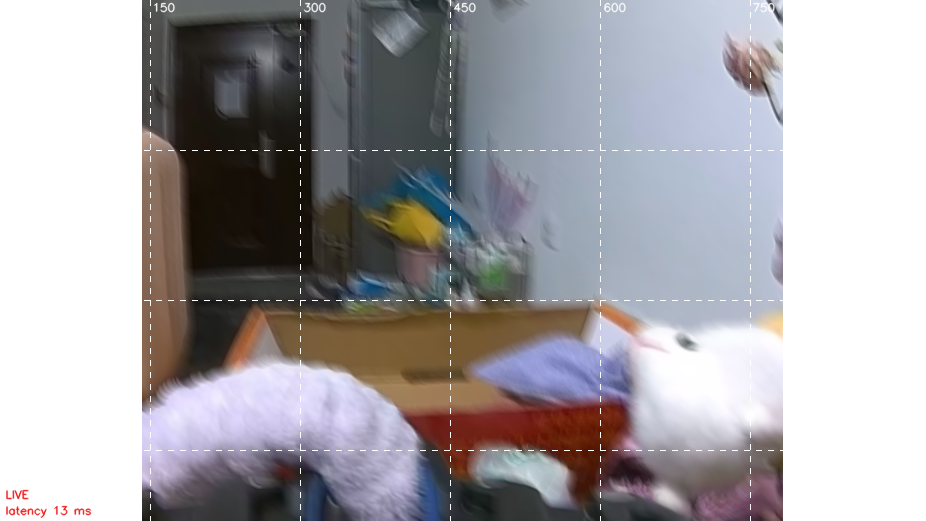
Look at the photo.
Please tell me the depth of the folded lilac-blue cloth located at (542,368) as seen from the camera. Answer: 40.0 centimeters
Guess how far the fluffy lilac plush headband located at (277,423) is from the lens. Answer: 11.9 centimeters
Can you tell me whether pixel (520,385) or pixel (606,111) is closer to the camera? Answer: pixel (520,385)
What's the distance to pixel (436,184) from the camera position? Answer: 272.5 centimeters
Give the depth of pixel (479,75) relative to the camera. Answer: 267.3 centimeters
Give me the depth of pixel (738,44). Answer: 58.7 centimeters
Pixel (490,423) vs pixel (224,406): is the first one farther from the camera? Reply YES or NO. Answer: YES
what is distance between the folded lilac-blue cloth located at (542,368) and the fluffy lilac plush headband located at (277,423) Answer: 30.0 centimeters
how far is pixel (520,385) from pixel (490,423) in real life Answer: 8.7 centimeters
